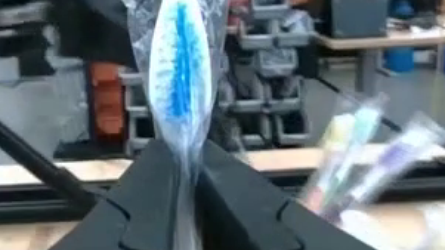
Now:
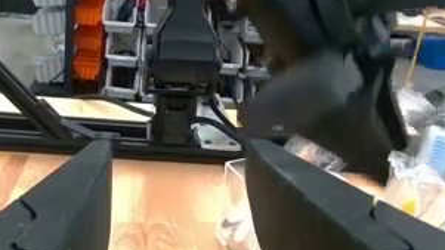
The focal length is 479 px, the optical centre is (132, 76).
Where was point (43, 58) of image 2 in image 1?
[67, 118]
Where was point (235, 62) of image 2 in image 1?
[257, 98]
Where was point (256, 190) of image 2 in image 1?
on the gripper
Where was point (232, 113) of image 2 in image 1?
[256, 152]
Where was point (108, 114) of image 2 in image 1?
hidden
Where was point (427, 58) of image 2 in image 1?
out of view
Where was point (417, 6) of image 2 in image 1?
moved
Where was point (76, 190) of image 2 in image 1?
on the gripper
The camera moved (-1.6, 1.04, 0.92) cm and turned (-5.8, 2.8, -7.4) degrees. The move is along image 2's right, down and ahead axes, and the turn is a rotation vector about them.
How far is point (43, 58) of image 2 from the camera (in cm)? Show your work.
Match in image 1: (67, 118)
Lens distortion: small
Corrected for the turn = (67, 118) rotated by (5.8, -2.8, 7.4) degrees = (41, 59)
Shift in x = 41 - 43 = -2 px, too small to triangulate
Estimated depth: about 294.5 cm
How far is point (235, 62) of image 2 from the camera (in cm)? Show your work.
Match in image 1: (257, 98)
Lens distortion: small
Corrected for the turn = (257, 98) rotated by (5.8, -2.8, 7.4) degrees = (232, 64)
Shift in x = 232 - 235 = -3 px, too small to triangulate
Estimated depth: about 223.7 cm
